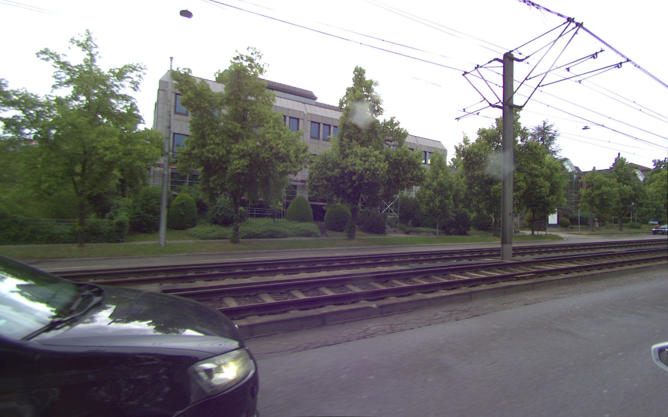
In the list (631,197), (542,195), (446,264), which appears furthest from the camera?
(631,197)

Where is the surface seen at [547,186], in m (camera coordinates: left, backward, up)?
(-20.69, -33.54, 2.34)

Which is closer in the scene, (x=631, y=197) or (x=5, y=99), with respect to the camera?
(x=5, y=99)

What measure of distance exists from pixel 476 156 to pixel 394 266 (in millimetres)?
24773

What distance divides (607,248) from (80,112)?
82.3 ft

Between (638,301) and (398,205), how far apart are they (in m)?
29.9

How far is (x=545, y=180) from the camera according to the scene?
30.2 metres

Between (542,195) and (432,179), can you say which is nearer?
(432,179)

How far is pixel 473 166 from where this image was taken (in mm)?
30851

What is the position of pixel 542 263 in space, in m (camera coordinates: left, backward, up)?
(-6.55, -10.88, -1.60)

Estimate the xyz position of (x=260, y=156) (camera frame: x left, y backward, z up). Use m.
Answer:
(4.07, -18.37, 2.81)

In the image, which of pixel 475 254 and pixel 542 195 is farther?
pixel 542 195

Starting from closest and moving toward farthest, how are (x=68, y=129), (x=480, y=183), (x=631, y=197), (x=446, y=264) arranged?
(x=446, y=264) → (x=68, y=129) → (x=480, y=183) → (x=631, y=197)

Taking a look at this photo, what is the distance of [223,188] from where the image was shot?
20.0 meters

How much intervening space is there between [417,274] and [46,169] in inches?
615

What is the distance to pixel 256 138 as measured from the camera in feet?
61.5

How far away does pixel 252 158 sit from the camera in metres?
19.3

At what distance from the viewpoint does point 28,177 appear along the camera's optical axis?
46.1 ft

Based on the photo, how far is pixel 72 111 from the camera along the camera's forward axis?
14790 millimetres

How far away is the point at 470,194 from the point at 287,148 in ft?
68.0

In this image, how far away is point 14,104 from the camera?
46.9 ft

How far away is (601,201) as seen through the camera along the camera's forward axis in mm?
44457

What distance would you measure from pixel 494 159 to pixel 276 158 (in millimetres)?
20785
